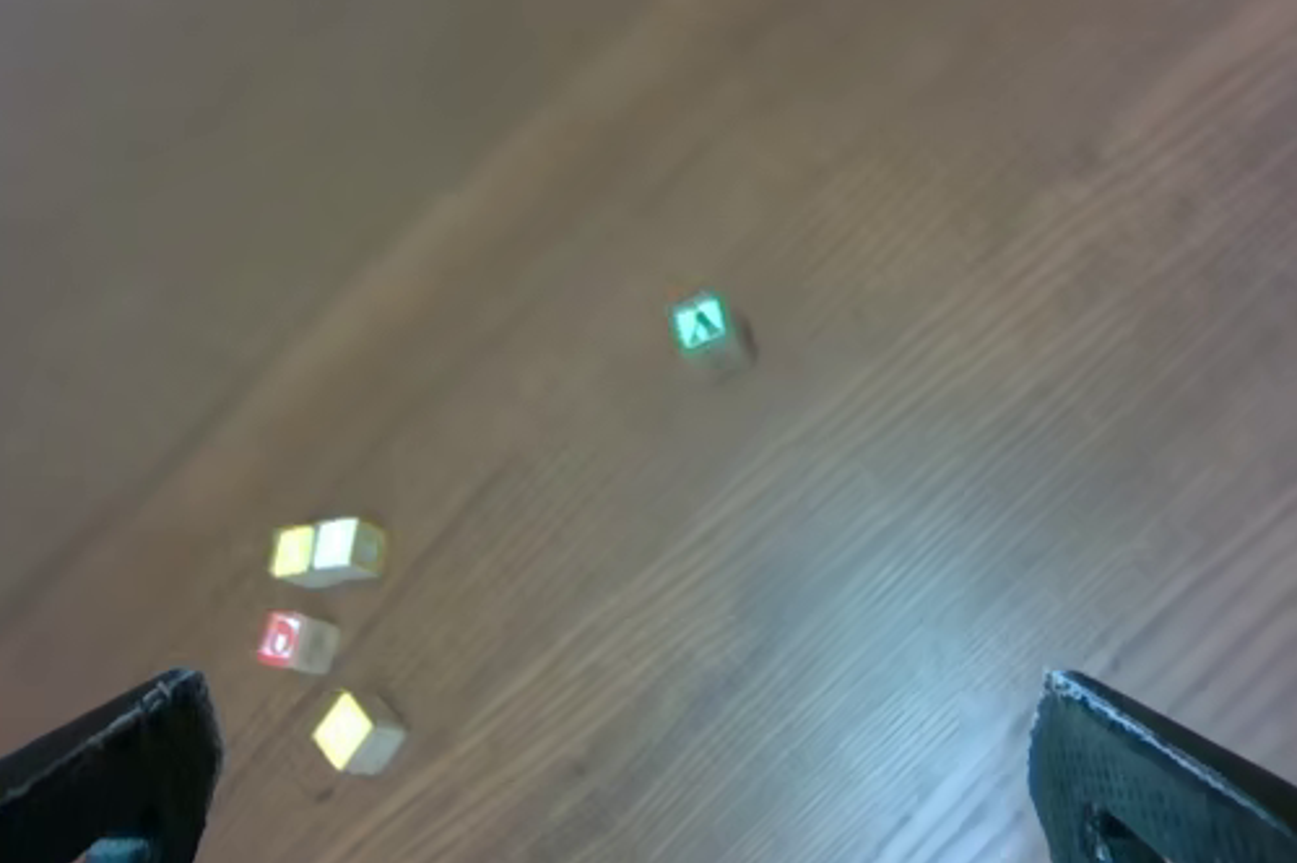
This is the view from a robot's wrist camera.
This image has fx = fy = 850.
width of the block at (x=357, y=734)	4.1 cm
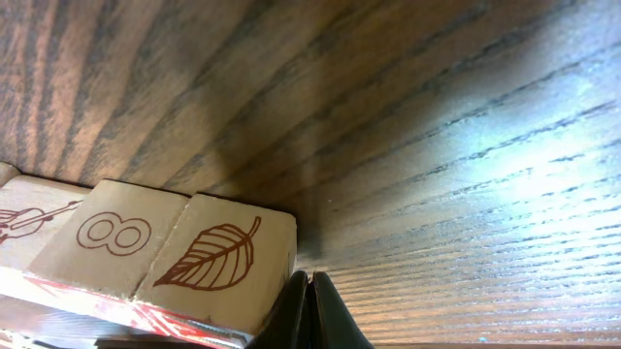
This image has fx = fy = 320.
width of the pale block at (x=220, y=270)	3.2 cm
